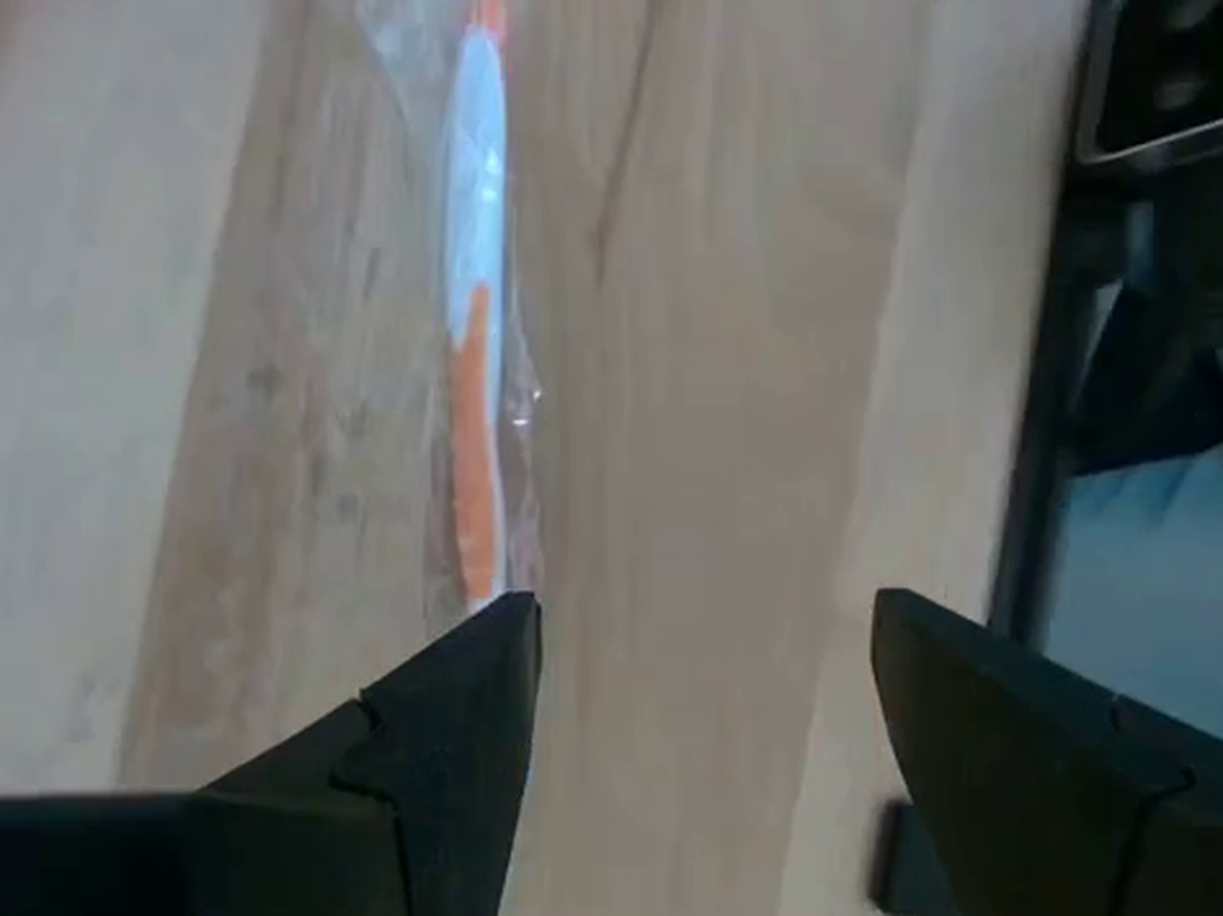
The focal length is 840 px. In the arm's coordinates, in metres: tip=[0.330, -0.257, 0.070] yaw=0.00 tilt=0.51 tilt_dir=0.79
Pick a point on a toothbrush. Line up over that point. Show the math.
Toothbrush: at (476, 132)
Where the gripper would land: (546, 564)
Error right in the image ≈ -0.015 m
Error up in the image ≈ 0.090 m
Image right, in the arm's axes = (cos(yaw), sin(yaw)) = (cos(0.00), sin(0.00)) = (1.000, 0.000)
Image up, in the arm's axes = (-sin(yaw), cos(yaw)) = (0.000, 1.000)
Move = error right · image right + error up · image up = -0.015 · (1.000, 0.000) + 0.090 · (0.000, 1.000) = (-0.015, 0.090) m
New position = tip + move = (0.330, -0.257) + (-0.015, 0.090) = (0.315, -0.167) m
Distance to move = √((-0.015)² + 0.090²) = 0.091 m
Lined up already (within 0.02 m)? 0.091 ≥ 0.02, so no
